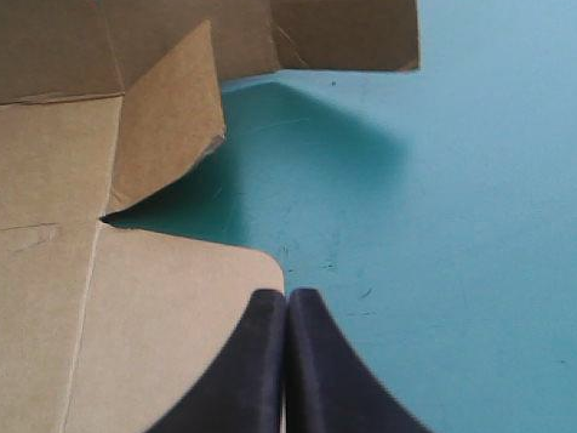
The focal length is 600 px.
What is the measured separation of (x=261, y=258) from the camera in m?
0.303

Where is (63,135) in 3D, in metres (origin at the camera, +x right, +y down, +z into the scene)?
(-0.137, -0.049, 0.361)

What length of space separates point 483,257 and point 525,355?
0.051 metres

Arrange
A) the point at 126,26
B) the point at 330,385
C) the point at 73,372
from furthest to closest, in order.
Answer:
the point at 126,26 → the point at 73,372 → the point at 330,385

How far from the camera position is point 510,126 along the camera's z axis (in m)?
0.347

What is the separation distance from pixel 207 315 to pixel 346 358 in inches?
7.90

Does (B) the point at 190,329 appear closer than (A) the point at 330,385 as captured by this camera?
No

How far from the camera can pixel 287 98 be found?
1.220 ft

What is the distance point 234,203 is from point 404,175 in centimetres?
9.5

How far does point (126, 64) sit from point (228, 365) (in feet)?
1.049

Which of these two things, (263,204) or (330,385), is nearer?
(330,385)

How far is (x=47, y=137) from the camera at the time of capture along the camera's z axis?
1.182ft

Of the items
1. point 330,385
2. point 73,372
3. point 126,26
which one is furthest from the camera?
point 126,26

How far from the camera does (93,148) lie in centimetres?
35.3

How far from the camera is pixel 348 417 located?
0.253ft

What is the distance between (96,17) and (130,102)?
0.053 meters

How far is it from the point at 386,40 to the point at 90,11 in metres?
0.174

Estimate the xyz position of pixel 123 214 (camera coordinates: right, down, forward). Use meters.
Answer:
(-0.090, -0.001, 0.325)

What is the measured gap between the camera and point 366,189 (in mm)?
327

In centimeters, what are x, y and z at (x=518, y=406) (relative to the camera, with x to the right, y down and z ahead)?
(9.5, 7.8, 25.7)

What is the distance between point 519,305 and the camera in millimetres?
283

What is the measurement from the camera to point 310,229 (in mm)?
313

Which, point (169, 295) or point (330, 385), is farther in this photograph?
point (169, 295)
